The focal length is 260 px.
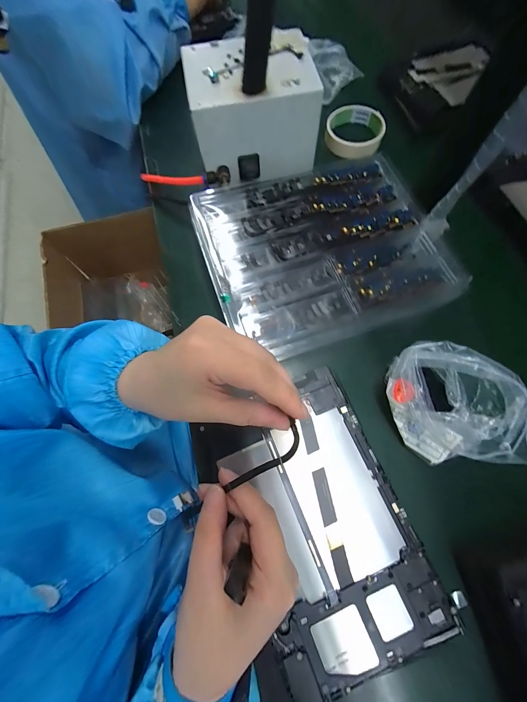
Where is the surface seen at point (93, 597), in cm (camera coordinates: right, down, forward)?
(-12.0, 17.4, 18.6)

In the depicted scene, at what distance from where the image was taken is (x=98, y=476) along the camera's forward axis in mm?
250

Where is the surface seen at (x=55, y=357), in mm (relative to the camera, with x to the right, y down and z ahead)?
(-200, 6, 254)

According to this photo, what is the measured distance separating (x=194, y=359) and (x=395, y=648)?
283mm

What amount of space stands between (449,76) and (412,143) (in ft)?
0.514

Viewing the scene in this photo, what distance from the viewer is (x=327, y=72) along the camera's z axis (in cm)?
43.1

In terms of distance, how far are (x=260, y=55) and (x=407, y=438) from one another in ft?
1.405

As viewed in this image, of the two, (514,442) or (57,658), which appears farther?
(514,442)

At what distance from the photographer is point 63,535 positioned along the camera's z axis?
7.98 inches

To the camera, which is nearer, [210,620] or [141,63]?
[210,620]

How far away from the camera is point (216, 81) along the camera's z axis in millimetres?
315

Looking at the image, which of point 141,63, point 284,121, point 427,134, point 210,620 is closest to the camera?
point 210,620

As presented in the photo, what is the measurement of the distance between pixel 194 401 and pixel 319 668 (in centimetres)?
24.4

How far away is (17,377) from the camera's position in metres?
0.225

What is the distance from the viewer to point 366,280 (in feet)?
1.021

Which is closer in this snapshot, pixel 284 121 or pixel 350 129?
pixel 284 121

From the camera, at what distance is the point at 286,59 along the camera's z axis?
33.1cm

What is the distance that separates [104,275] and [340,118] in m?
0.675

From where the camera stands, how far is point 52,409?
0.254m

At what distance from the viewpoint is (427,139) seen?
15.68 inches

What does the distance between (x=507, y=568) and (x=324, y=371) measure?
20.7cm

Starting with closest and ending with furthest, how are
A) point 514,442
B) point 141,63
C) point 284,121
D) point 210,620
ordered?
point 210,620
point 514,442
point 284,121
point 141,63

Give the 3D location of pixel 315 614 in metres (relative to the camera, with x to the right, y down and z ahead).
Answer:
(0.044, 0.220, 0.220)
